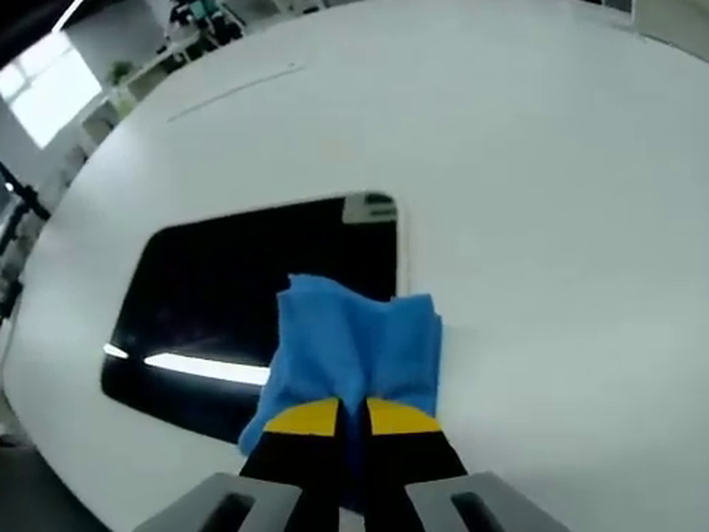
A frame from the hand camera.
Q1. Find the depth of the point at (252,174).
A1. 25.7 centimeters.

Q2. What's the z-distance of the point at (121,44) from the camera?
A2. 319.8 centimeters.

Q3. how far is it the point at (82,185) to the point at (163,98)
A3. 32.2 centimeters.

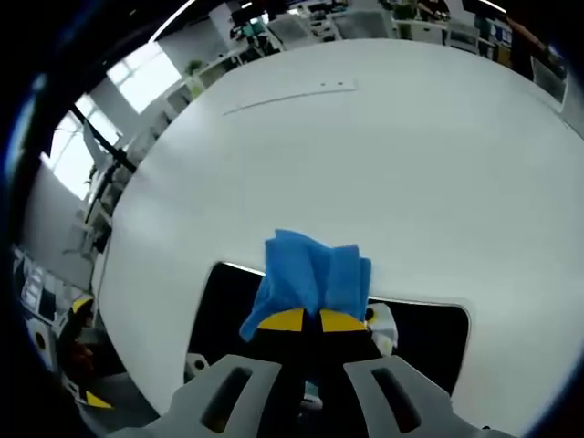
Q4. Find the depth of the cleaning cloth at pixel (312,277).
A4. 11.7 centimeters.

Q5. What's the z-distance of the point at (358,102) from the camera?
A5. 23.5 centimeters.

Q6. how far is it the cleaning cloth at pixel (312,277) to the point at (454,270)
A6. 11.1 centimeters.

